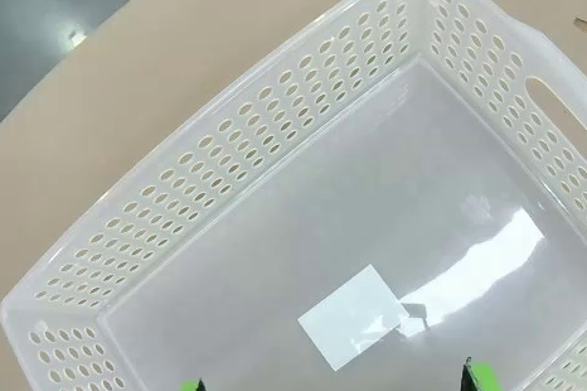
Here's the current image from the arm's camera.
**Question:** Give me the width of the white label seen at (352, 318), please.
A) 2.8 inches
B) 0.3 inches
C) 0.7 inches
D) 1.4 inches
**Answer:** D)

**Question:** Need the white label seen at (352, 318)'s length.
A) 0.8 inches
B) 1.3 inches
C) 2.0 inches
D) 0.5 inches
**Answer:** C)

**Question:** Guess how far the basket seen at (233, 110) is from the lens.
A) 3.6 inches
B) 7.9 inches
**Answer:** B)

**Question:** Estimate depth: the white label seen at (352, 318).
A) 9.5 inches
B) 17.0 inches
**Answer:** A)

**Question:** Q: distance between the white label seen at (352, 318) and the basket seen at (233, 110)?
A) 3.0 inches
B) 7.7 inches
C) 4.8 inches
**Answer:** C)

